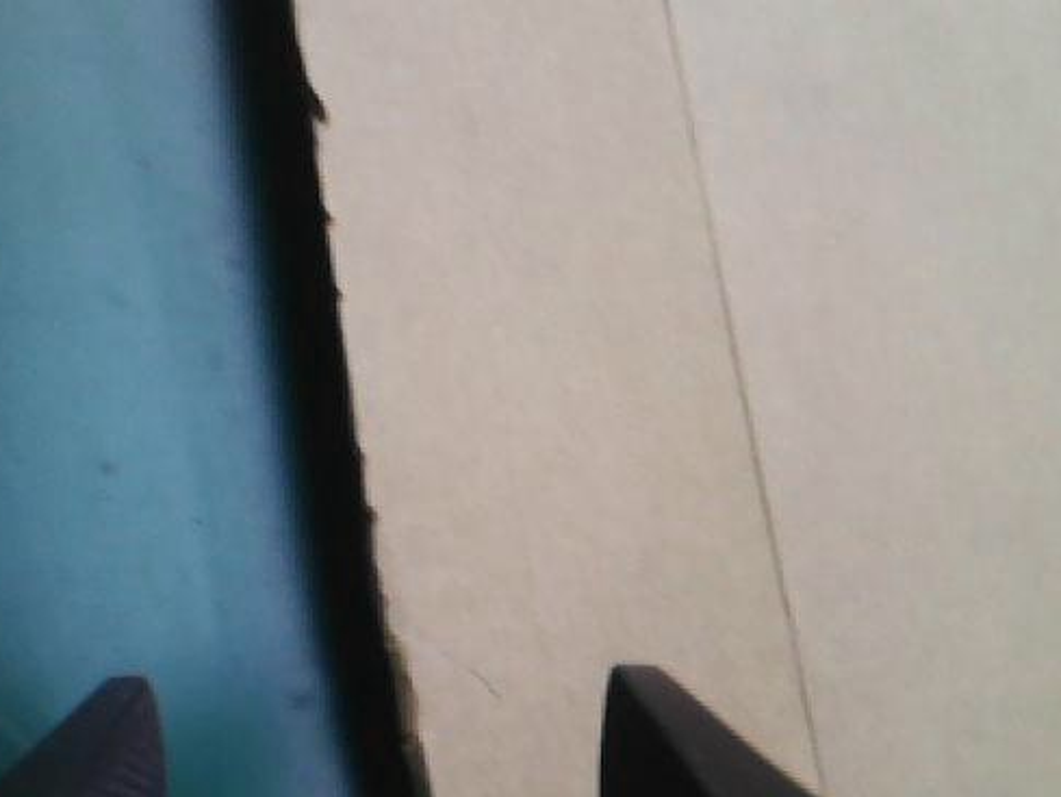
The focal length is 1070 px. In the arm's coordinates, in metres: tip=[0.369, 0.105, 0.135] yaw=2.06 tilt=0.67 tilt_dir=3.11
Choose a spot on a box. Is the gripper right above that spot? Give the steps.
Box: pixel (602, 326)
Going straight down, the gripper lands at: (236, 732)
Offset right in the image ≈ 0.079 m
Offset up in the image ≈ 0.080 m
Image right, in the arm's axes = (cos(yaw), sin(yaw)) = (cos(2.06), sin(2.06)) = (-0.470, 0.883)
Image up, in the arm's axes = (-sin(yaw), cos(yaw)) = (-0.883, -0.470)
Move = offset right · image right + offset up · image up = 0.079 · (-0.470, 0.883) + 0.080 · (-0.883, -0.470) = (-0.108, 0.032) m
Goal = tip + move = (0.369, 0.105) + (-0.108, 0.032) = (0.261, 0.137) m
Length of the move = √((-0.108)² + 0.032²) = 0.113 m
Lined up (within 0.02 m)? 0.113 ≥ 0.02, so no
